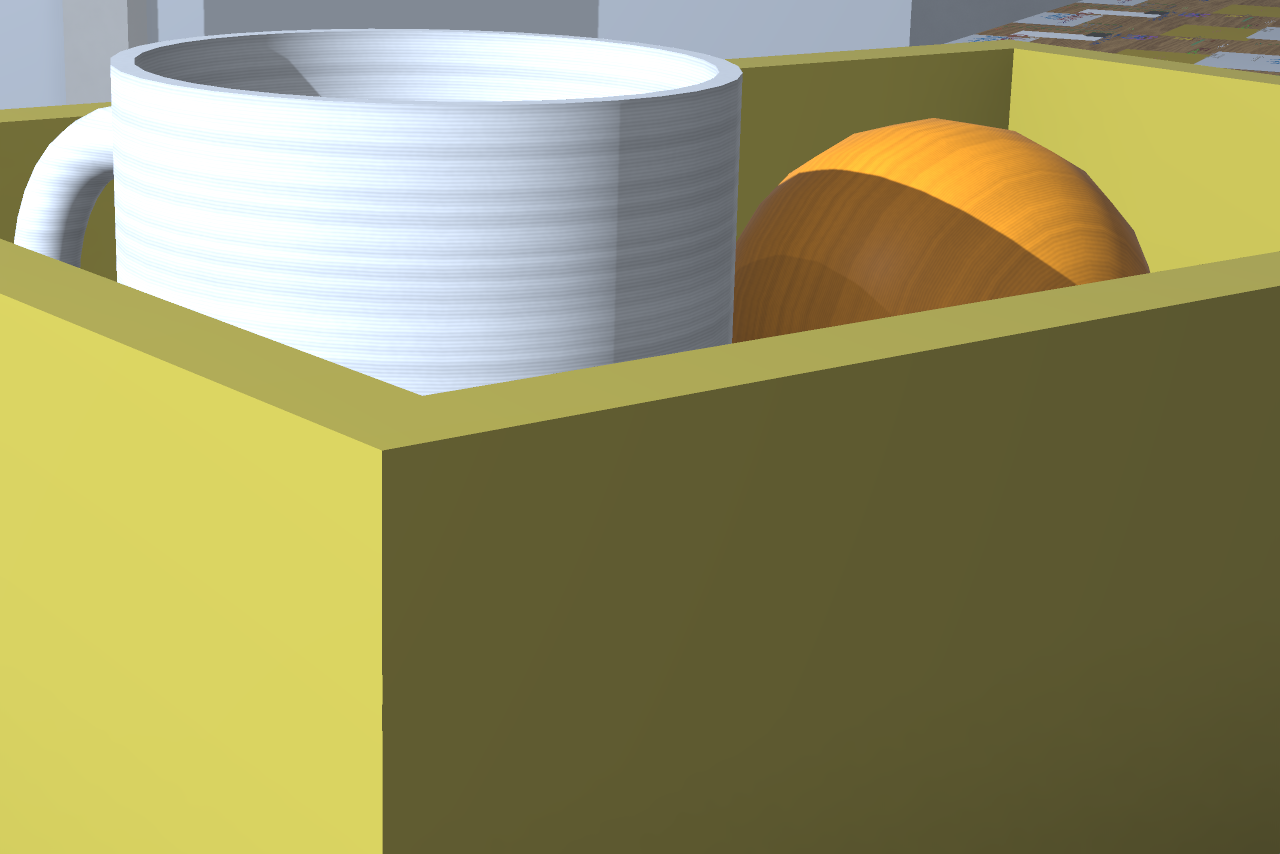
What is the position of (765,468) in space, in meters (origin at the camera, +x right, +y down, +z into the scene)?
(0.012, 0.004, 0.227)

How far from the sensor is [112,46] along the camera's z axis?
3.579 metres

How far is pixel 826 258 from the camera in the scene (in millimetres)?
363

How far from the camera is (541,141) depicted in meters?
0.275

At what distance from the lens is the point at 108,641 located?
24.4cm

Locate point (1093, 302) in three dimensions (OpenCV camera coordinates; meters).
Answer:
(0.050, -0.014, 0.263)

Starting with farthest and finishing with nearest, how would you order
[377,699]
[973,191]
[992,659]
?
[973,191], [992,659], [377,699]

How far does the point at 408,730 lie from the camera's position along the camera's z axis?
206 mm

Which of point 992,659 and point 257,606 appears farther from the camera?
point 992,659

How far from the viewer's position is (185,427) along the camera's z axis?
224mm

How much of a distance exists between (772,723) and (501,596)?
0.129 ft

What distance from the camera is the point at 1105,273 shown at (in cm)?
36.7

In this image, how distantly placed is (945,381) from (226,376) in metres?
0.072

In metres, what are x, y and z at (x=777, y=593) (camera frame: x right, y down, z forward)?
(0.013, 0.016, 0.232)

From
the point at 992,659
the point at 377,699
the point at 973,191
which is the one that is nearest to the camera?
the point at 377,699

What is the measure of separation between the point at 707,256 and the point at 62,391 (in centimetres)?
8.9

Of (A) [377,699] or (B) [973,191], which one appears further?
(B) [973,191]

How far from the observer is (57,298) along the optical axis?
0.250m

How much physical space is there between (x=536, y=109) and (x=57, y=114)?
0.134 meters

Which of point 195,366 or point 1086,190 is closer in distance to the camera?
point 195,366

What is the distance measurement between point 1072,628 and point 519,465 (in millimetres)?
83

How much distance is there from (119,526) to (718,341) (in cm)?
9.4

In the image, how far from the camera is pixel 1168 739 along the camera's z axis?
28.1 cm
